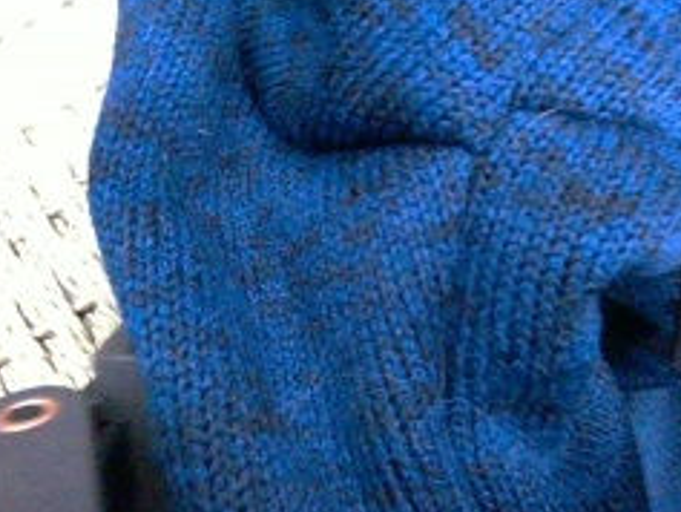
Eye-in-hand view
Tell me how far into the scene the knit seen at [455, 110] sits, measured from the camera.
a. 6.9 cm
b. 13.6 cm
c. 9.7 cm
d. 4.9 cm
a
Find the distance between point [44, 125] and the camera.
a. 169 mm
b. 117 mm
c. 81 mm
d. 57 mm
a
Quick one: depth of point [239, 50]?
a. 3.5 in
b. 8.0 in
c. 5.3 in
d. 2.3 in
a
